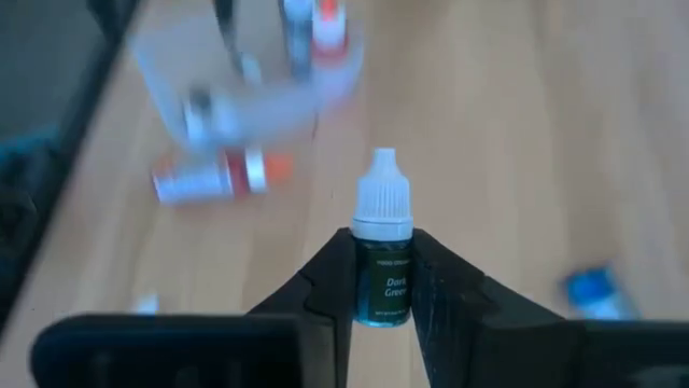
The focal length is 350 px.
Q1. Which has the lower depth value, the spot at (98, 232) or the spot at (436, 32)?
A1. spot at (98, 232)

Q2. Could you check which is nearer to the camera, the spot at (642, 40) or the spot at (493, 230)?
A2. spot at (493, 230)

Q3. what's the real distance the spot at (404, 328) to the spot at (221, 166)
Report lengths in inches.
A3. 8.0

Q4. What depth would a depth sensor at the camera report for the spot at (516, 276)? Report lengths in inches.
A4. 11.8

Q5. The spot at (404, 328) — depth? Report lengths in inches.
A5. 11.2

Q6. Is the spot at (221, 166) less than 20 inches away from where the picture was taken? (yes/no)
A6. yes

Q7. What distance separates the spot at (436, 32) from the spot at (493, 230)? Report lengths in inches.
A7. 9.4

